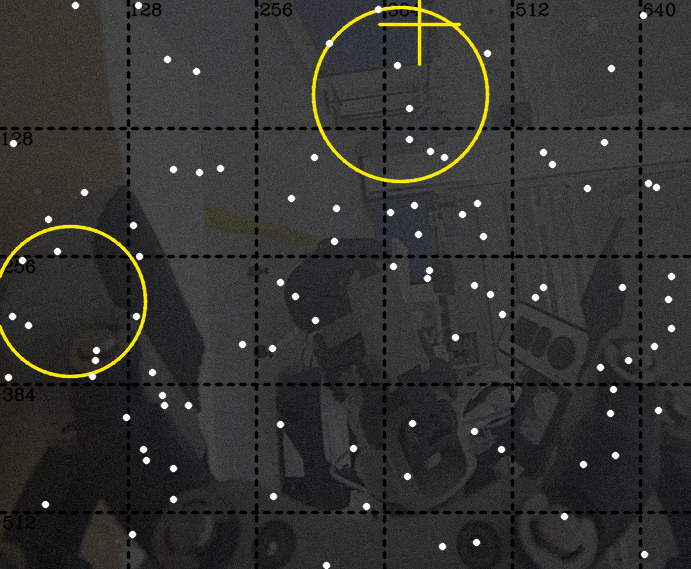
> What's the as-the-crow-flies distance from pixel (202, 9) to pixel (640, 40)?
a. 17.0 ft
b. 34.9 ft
a
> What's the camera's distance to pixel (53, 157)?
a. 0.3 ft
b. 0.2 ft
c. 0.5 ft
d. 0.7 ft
c
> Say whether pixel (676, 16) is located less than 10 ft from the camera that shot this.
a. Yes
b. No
b
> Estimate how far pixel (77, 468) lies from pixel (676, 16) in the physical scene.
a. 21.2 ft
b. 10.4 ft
a
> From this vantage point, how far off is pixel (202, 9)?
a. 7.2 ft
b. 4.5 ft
a
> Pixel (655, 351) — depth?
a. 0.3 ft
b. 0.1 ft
a
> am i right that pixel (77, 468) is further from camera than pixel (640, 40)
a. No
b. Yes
a
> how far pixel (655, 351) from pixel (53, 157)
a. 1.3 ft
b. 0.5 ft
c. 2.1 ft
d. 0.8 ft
b
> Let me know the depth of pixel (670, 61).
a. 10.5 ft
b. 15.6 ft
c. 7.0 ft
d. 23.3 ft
b
